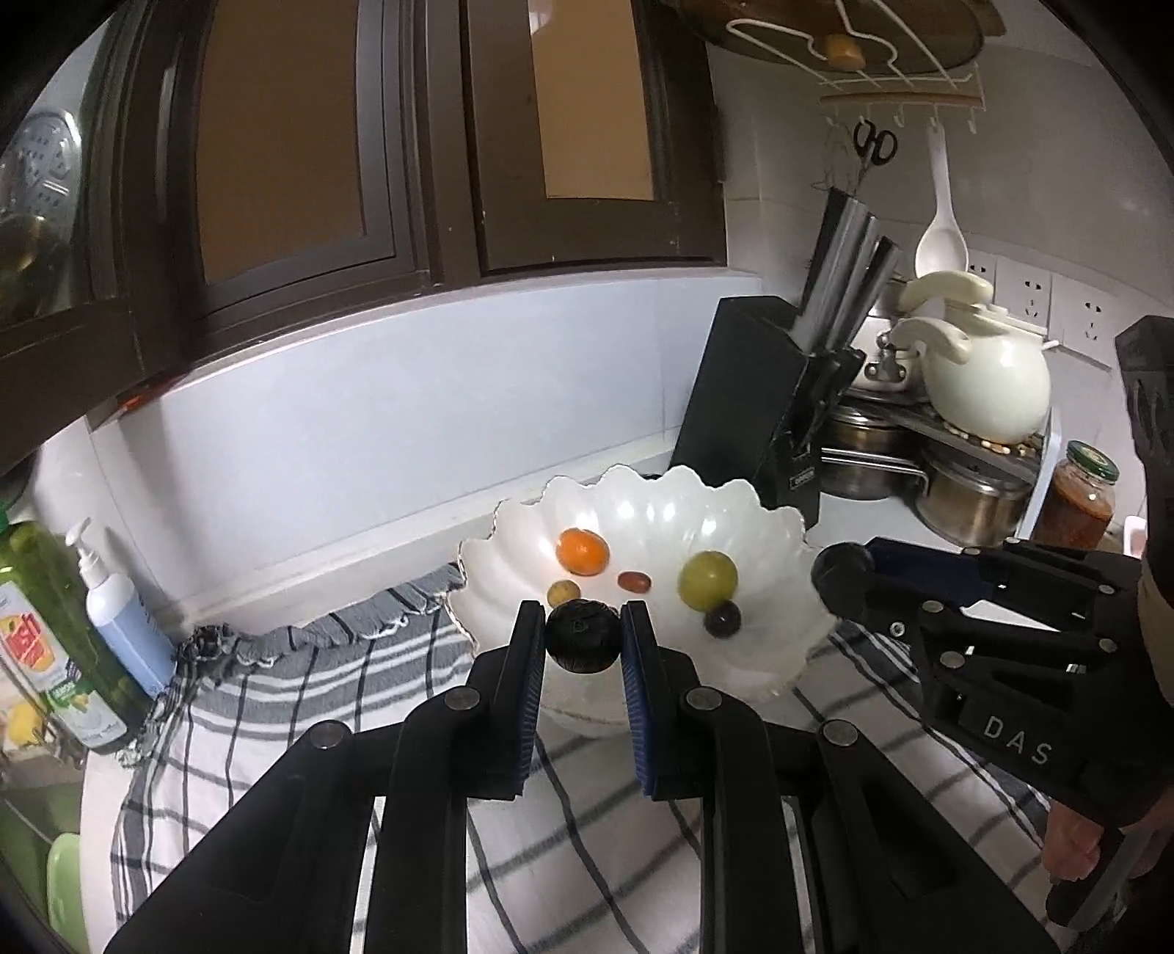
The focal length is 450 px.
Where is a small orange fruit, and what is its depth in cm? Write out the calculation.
Position in the image: (585, 555)
Edges: (556, 544), (608, 561)
Span in the image = sqrt((608 - 556)^2 + (561 - 544)^2) = 55 px
Actual span ≈ 4.9 cm
Depth = focal length * actual span / span in the image = 450 * 4.9 / 55 = 40.1 cm
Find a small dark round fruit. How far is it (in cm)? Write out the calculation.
Position in the image: (585, 634)
Edges: (583, 599), (583, 673)
Span in the image = 673 - 599 = 74 px
Actual span ≈ 2.1 cm
Depth = focal length * actual span / span in the image = 450 * 2.1 / 74 = 12.8 cm
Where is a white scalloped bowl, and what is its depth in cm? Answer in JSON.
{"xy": [654, 525], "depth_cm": 43.2}
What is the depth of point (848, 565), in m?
0.14
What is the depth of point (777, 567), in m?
0.35
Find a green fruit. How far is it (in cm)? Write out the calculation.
Position in the image: (706, 581)
Edges: (680, 595), (734, 564)
Span in the image = sqrt((734 - 680)^2 + (595 - 564)^2) = 62 px
Actual span ≈ 5.0 cm
Depth = focal length * actual span / span in the image = 450 * 5.0 / 62 = 36.3 cm
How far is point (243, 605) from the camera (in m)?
0.34
